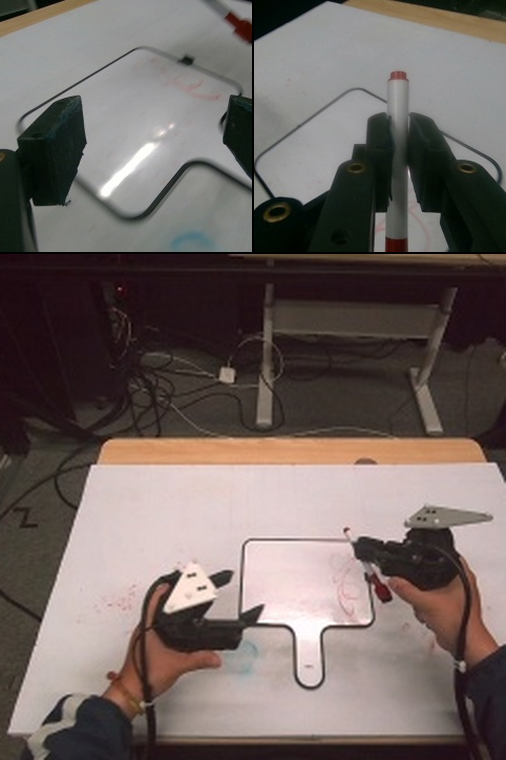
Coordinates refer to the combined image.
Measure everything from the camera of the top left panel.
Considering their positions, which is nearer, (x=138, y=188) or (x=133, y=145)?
(x=138, y=188)

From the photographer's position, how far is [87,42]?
340 mm

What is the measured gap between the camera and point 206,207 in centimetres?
16.4

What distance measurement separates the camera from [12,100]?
0.848 feet

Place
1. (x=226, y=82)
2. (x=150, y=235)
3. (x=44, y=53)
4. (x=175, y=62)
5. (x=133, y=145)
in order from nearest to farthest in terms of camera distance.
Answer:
1. (x=150, y=235)
2. (x=133, y=145)
3. (x=226, y=82)
4. (x=175, y=62)
5. (x=44, y=53)

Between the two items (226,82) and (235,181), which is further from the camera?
(226,82)

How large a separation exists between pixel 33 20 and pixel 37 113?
0.28m

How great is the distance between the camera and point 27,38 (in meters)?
0.35

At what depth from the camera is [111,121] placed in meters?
0.22

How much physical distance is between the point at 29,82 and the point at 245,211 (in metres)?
0.26

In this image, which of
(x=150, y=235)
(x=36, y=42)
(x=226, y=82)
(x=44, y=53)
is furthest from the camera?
(x=36, y=42)

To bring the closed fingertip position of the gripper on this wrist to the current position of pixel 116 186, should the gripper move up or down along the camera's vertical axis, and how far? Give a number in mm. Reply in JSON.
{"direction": "down", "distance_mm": 52}

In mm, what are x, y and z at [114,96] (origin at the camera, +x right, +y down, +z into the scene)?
(-12, -32, 249)

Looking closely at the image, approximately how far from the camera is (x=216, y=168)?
185 mm

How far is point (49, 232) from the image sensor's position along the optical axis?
6.32 inches

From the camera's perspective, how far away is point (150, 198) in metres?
0.17

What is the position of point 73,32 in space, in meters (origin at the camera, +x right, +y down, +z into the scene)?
(-0.082, -0.148, 0.365)

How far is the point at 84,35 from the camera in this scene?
35.6cm

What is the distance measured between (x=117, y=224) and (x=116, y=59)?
210mm

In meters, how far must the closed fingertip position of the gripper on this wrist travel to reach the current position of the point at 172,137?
0.10

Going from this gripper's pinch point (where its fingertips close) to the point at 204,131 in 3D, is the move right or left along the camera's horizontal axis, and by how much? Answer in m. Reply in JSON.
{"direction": "right", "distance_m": 0.060}

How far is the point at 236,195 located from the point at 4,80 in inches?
11.01

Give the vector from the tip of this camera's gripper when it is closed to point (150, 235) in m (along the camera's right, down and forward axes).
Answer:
(0.004, 0.079, 0.047)

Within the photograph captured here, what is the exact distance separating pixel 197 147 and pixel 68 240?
0.12 meters

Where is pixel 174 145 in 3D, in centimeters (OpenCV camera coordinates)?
(4.4, 1.7, 20.0)

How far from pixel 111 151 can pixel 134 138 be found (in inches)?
0.94

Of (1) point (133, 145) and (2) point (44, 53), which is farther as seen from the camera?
(2) point (44, 53)
